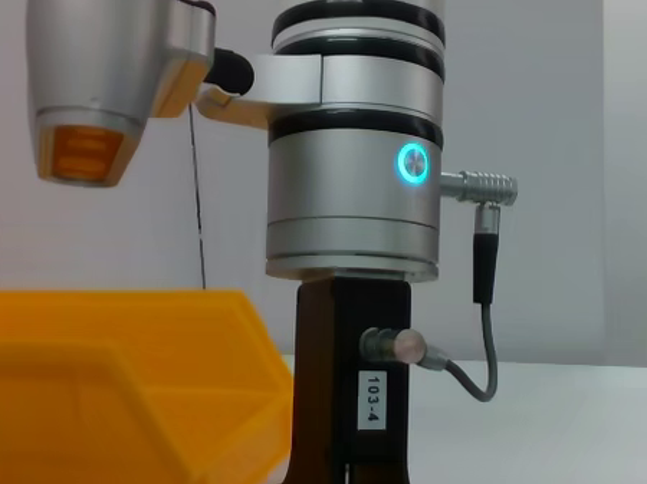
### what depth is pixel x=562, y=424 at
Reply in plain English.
Roughly 61.4 cm from the viewpoint.

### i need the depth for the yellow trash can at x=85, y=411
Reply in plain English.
Its depth is about 40.8 cm.

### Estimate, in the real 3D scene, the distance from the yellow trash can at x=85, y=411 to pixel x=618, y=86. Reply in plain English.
About 231.1 cm apart.

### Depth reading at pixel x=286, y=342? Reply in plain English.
88.8 cm or so.

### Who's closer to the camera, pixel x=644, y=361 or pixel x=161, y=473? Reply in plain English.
Pixel x=161, y=473, I think.

